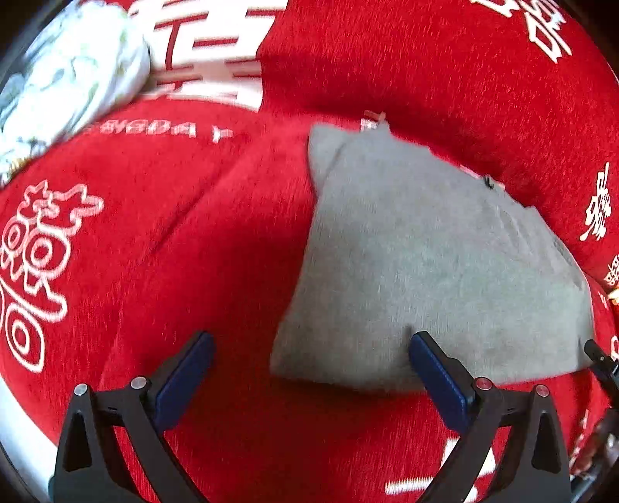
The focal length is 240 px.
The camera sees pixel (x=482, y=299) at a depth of 12.1 centimeters.
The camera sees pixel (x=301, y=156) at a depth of 21.3 centimeters.
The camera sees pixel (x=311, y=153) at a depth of 19.4 centimeters.
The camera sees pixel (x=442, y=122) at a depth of 24.9 centimeters.
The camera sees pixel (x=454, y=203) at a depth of 17.0 centimeters.
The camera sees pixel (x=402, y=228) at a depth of 13.7 centimeters.
